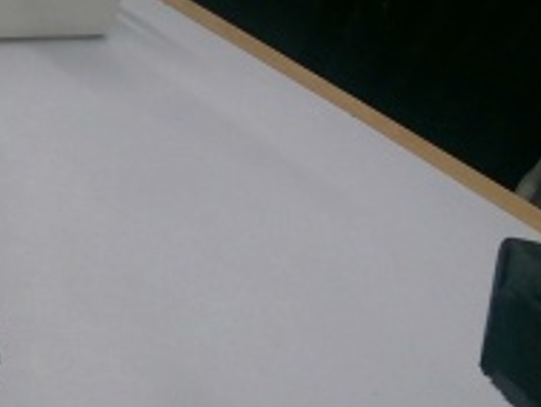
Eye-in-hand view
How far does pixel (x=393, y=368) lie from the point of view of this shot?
About 0.259 m.

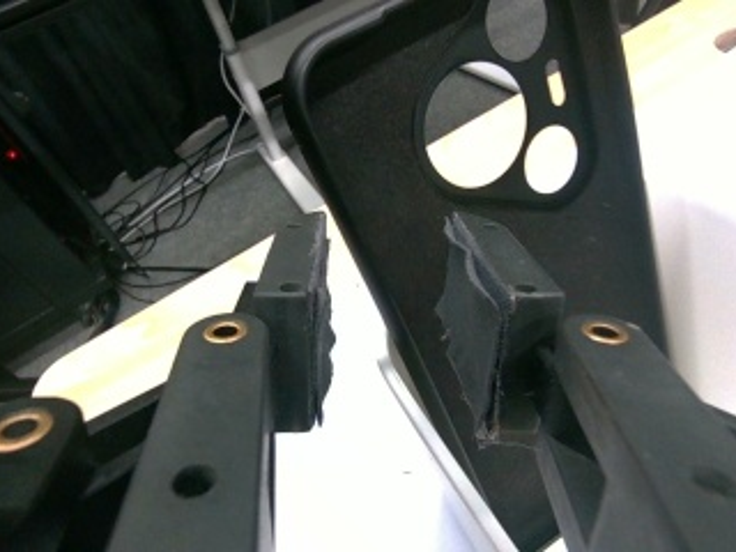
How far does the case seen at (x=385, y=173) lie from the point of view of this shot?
About 0.126 m.

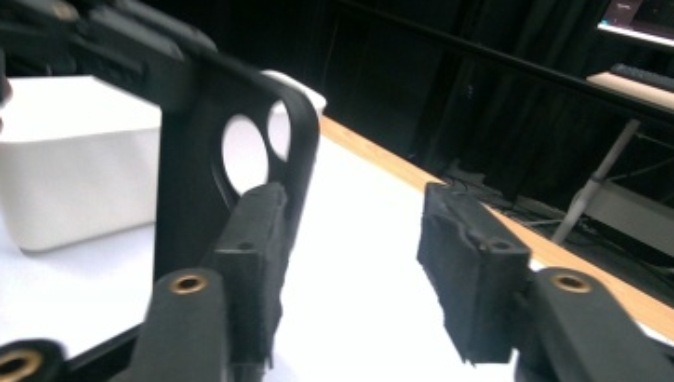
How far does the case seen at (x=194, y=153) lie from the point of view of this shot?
About 0.151 m.

